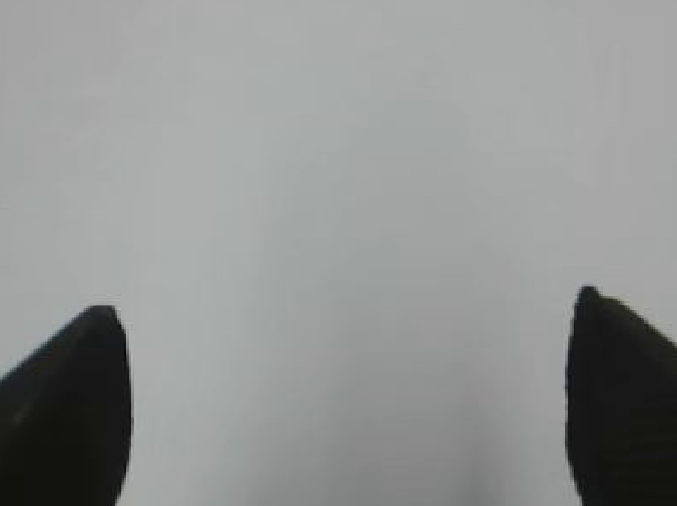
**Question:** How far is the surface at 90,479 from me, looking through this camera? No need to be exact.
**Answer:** I'd say 11 cm.

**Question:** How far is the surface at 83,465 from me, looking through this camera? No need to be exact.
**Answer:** I'd say 10 cm.

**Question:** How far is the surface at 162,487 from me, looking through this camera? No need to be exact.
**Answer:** I'd say 32 cm.

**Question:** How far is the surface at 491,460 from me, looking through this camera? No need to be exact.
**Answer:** I'd say 33 cm.

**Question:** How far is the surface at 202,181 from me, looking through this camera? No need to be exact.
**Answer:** I'd say 39 cm.

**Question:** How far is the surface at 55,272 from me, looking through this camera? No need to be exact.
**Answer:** I'd say 37 cm.

